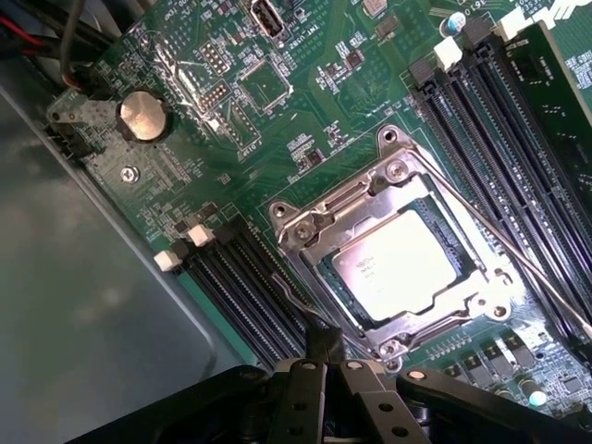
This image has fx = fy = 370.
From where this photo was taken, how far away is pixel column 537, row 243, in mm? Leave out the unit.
152
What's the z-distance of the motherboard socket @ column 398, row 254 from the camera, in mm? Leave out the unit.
155
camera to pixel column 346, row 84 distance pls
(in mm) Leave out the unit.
145
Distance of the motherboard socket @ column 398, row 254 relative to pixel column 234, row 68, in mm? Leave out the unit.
103
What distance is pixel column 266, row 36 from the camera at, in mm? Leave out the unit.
143
